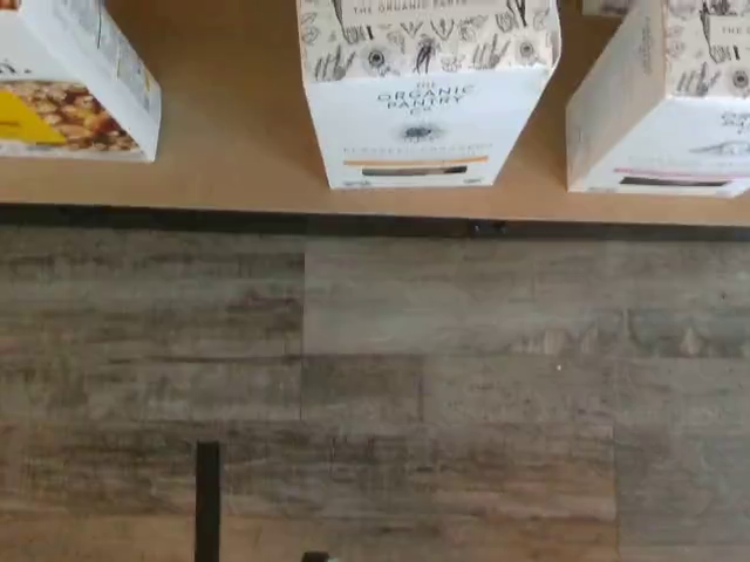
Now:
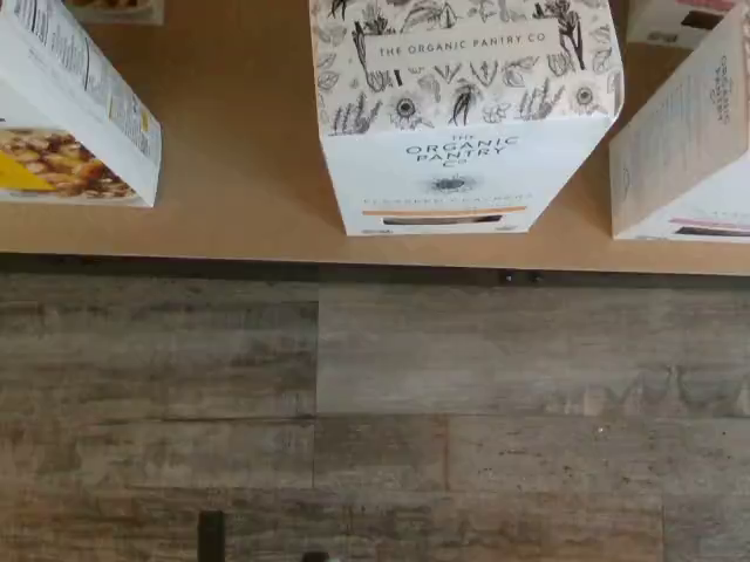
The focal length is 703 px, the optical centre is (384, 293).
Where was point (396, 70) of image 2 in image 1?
[368, 26]
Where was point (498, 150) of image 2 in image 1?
[457, 99]
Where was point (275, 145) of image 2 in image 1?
[265, 107]
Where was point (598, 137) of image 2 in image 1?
[541, 87]
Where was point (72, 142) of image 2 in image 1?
[86, 94]
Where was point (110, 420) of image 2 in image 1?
[115, 360]
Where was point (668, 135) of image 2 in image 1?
[609, 91]
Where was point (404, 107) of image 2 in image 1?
[375, 57]
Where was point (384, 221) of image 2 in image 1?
[363, 172]
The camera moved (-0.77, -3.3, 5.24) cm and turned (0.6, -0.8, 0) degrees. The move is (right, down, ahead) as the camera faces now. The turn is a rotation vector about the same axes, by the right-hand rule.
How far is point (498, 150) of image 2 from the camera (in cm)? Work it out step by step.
In image 1: (457, 99)
Lens distortion: small
Corrected for the turn = (457, 99) rotated by (-0.6, 0.8, 0) degrees = (467, 107)
Disparity in y = 107 - 150 = -43 px
Pixels from centre = 107 - 293 = -186 px
Depth = (focal length · move down - pixels from centre · move ahead) / disparity = (703 · (-3.3) - (-186) · 5.24) / (-43) = (-2319.9 - (-974.64)) / (-43) = -1345.26 / (-43) = 31.3 cm
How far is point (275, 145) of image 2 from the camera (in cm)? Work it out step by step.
In image 1: (265, 107)
Lens distortion: small
Corrected for the turn = (265, 107) rotated by (-0.6, 0.8, 0) degrees = (275, 115)
Disparity in y = 115 - 145 = -30 px
Pixels from centre = 115 - 293 = -178 px
Depth = (focal length · move down - pixels from centre · move ahead) / disparity = (703 · (-3.3) - (-178) · 5.24) / (-30) = (-2319.9 - (-932.72)) / (-30) = -1387.18 / (-30) = 46.2 cm
